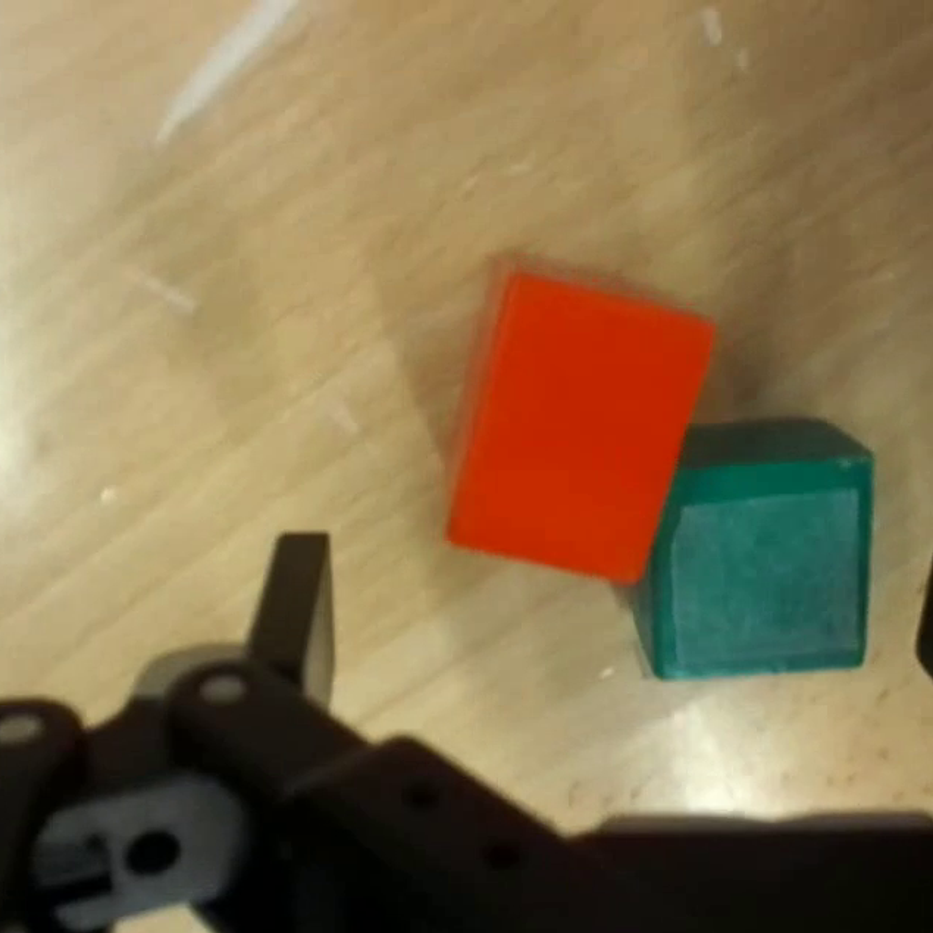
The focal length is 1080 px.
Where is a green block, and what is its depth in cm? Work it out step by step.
Pixel: (754, 585)
Endpoints: (753, 422), (753, 673)
Size in pixels = 673 - 422 = 251 px
Actual size ~ 3.8 cm
Distance from the camera = focal length * actual size / size in pixels = 1080 * 3.8 / 251 = 16.4 cm
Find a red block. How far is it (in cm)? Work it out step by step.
Pixel: (591, 365)
Endpoints: (541, 564), (608, 294)
Size in pixels = sqrt((608 - 541)**2 + (564 - 294)**2) = 278 px
Actual size ~ 3.6 cm
Distance from the camera = focal length * actual size / size in pixels = 1080 * 3.6 / 278 = 14.0 cm
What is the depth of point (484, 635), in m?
0.186
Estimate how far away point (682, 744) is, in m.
0.193
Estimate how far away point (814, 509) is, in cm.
15.3
